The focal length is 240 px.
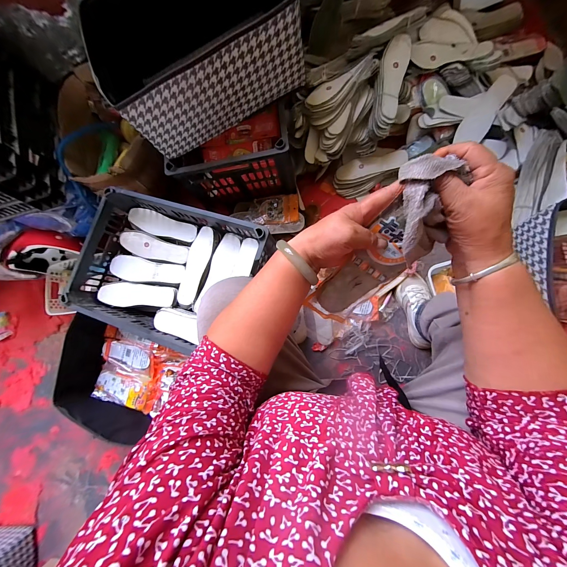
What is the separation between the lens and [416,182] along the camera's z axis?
0.240 m

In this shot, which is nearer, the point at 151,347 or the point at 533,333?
the point at 533,333

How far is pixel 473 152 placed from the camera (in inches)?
9.26

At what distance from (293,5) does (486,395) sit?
0.706 m

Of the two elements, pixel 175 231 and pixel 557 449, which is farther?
pixel 175 231

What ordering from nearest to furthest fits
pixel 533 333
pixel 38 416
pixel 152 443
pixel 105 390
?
pixel 152 443, pixel 533 333, pixel 105 390, pixel 38 416

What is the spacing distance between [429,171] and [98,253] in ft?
2.653

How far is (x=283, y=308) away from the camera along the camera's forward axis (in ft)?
0.994

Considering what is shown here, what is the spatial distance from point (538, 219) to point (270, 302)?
0.600 meters

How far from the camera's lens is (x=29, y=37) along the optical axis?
0.662 meters

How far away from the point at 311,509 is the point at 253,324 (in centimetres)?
17.5

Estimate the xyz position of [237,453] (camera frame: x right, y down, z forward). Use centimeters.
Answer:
(-4.1, 15.5, 22.1)

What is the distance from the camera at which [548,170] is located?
23.95 inches

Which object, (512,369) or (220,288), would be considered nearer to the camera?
(512,369)

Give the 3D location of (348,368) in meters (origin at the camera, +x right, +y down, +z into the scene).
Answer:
(0.207, 0.268, 0.773)

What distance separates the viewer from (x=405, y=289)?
0.735 metres

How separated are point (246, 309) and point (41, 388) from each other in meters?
1.226

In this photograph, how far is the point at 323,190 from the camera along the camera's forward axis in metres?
0.866

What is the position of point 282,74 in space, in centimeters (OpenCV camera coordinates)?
(-0.3, -48.0, 56.1)

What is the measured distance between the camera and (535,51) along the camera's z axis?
0.746 metres

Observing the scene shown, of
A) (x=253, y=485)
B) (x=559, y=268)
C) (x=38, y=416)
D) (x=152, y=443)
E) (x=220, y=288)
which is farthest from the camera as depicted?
(x=38, y=416)

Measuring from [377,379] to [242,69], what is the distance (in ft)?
2.829

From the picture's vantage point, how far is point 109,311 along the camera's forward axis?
692 millimetres
